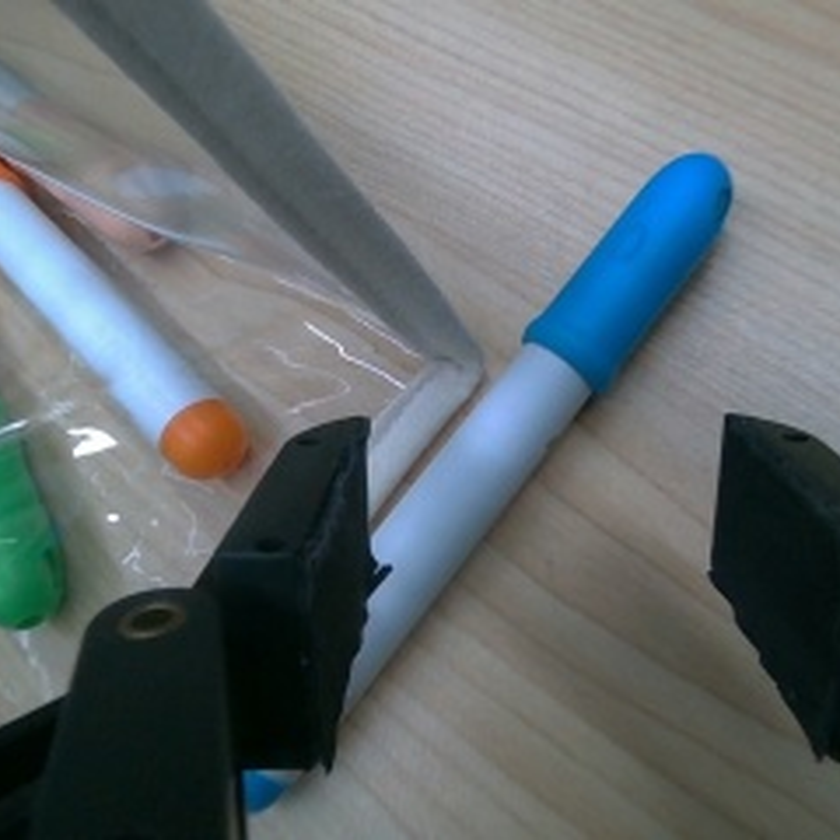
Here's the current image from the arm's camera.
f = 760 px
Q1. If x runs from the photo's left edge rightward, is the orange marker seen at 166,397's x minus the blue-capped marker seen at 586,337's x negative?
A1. yes

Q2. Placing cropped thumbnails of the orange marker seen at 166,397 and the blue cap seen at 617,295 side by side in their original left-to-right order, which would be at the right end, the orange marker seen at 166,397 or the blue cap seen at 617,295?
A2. the blue cap

